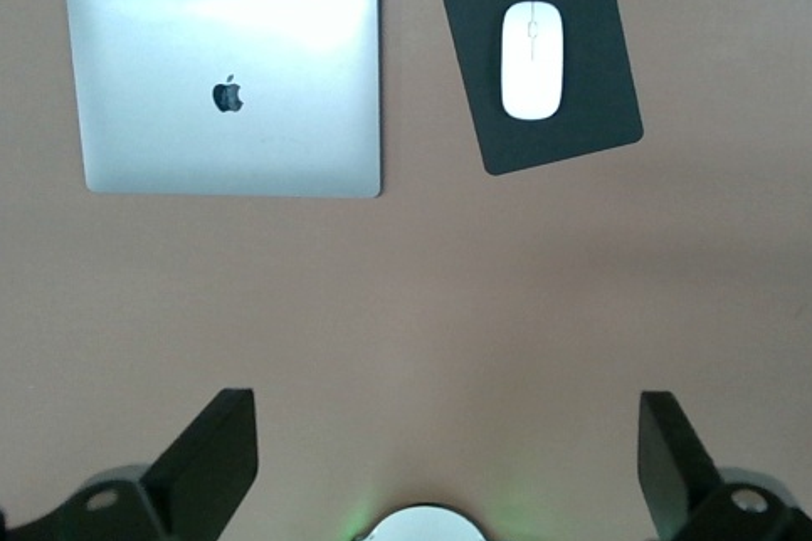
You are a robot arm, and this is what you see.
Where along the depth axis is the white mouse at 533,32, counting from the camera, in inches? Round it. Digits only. 24
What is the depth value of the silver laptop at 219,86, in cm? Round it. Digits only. 64
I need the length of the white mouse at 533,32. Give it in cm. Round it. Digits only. 11
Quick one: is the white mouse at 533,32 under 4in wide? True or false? true
